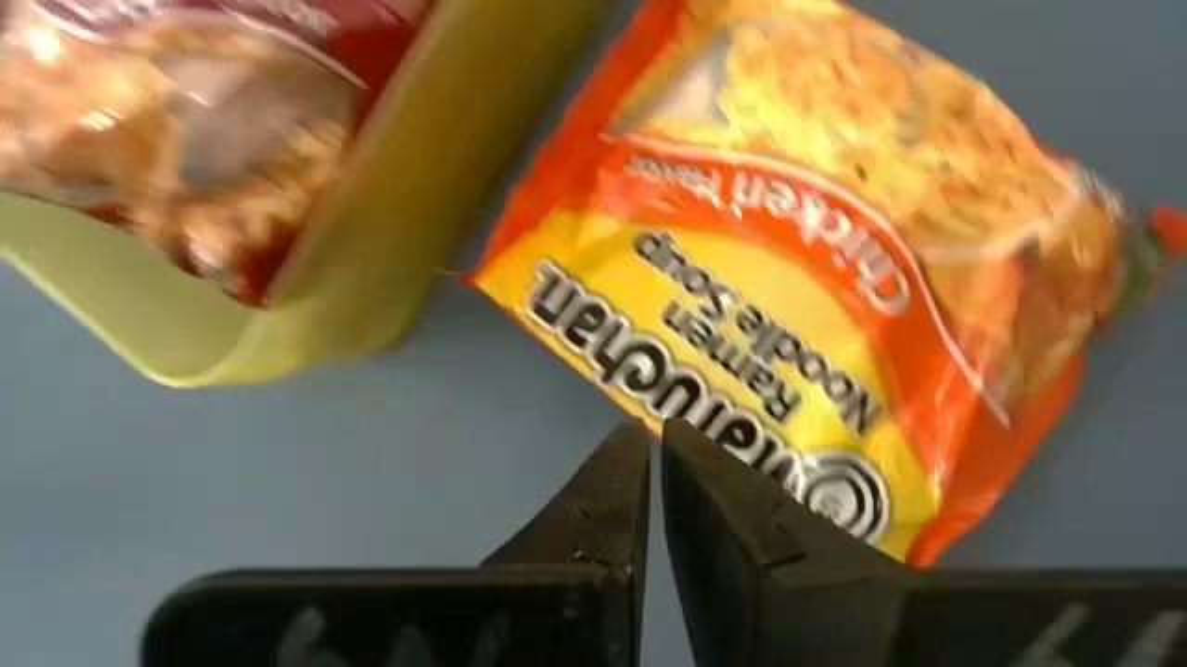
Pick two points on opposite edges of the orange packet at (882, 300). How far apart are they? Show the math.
Actual span ≈ 14.5 cm
Edges: (579, 94), (1056, 418)
Span in the image = √((1056 - 579)² + (418 - 94)²) = 577 px
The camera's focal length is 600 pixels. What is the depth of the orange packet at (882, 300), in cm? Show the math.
Distance from the camera = focal length × actual span / span in the image = 600 × 14.5 / 577 = 15.1 cm
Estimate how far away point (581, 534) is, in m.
0.065
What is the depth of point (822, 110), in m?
0.135
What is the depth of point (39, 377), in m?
0.216
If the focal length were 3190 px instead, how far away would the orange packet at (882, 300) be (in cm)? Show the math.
Distance from the camera = focal length × actual span / span in the image = 3190 × 14.5 / 577 = 80.2 cm
